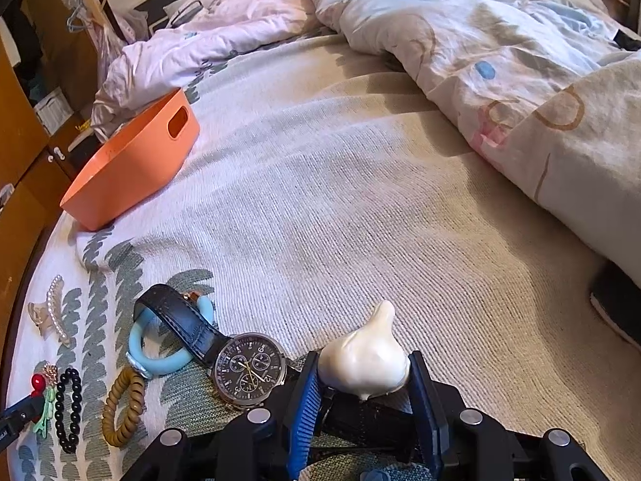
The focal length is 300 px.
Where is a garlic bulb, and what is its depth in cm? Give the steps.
Location: (367, 364)
Opposite edges: (350, 333), (394, 391)
Size in pixels = sqrt((394 - 350)^2 + (391 - 333)^2) = 73 px
Real size ≈ 2.7 cm
Distance = focal length * real size / size in pixels = 300 * 2.7 / 73 = 11.1 cm
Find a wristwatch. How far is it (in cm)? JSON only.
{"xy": [246, 364], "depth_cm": 13.1}
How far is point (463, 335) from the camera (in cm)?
13.5
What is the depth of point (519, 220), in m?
0.164
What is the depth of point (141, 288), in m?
0.185
